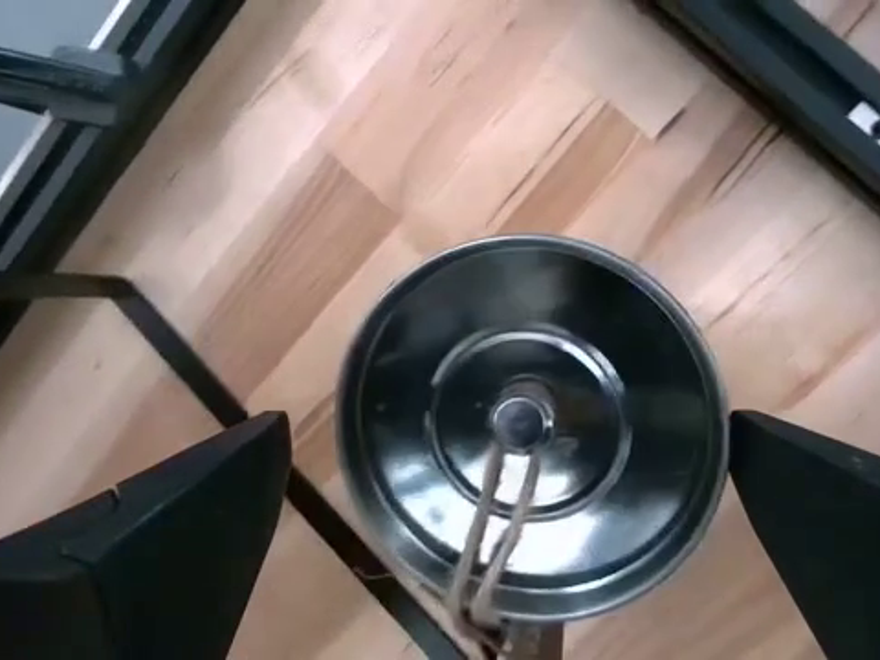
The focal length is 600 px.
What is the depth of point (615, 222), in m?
0.199
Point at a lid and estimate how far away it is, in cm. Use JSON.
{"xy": [528, 347], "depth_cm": 11.8}
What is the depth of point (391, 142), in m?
0.215
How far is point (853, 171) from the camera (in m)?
0.170
